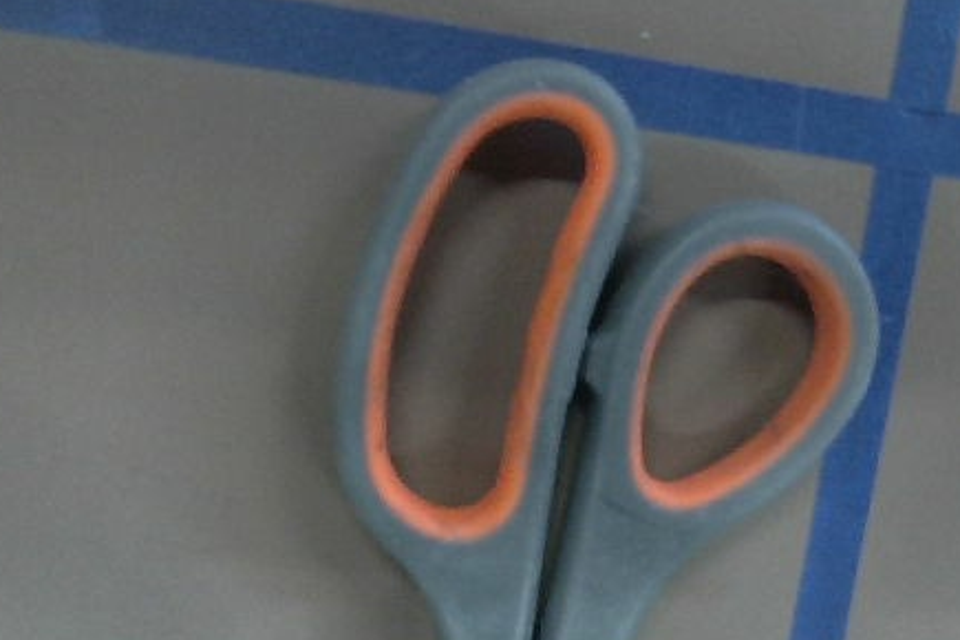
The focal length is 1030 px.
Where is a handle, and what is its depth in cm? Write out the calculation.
Position in the image: (471, 555)
Endpoints: (341, 373), (560, 423)
Apparent size = √((560 − 341)² + (423 − 373)²) = 225 px
Real size ≈ 3.3 cm
Distance = focal length × real size ÷ apparent size = 1030 × 3.3 ÷ 225 = 15.1 cm
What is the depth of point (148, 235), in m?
0.144
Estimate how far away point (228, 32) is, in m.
0.141
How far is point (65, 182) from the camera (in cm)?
14.1
